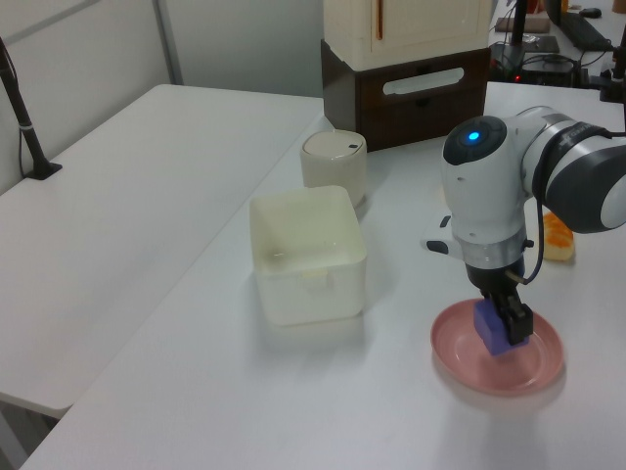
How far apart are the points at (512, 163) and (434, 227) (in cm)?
16.1
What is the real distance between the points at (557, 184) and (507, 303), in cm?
20.5
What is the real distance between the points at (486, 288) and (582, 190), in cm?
20.8
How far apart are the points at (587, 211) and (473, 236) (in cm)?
13.2
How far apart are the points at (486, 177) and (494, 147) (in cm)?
3.3
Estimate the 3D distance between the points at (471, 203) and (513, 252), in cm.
10.1
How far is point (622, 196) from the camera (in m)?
0.597
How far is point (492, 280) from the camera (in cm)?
75.5
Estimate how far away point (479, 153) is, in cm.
62.7
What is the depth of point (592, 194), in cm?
60.1
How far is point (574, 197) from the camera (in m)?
0.612
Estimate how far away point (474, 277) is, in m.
0.772
